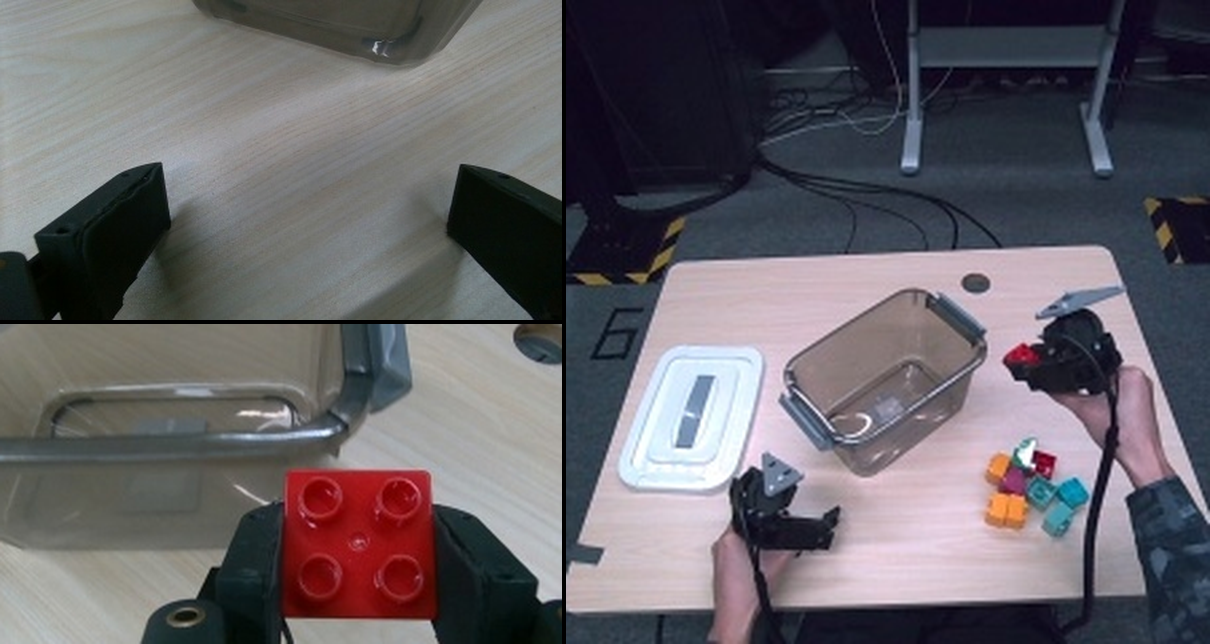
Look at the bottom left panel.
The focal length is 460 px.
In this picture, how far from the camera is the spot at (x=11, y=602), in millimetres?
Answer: The spot at (x=11, y=602) has a depth from the camera of 274 millimetres.
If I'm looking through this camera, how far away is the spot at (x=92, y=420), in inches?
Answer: The range from the camera to the spot at (x=92, y=420) is 13.2 inches.
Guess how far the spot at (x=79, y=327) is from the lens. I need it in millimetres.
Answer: Relative to the camera, the spot at (x=79, y=327) sits at a depth of 312 millimetres.
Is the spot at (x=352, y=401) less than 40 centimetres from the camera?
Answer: yes
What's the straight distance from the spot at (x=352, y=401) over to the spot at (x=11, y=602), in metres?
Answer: Going straight from the spot at (x=352, y=401) to the spot at (x=11, y=602) covers 0.234 metres.
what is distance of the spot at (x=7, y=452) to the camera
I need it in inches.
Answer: The distance between the lens and the spot at (x=7, y=452) is 6.4 inches.
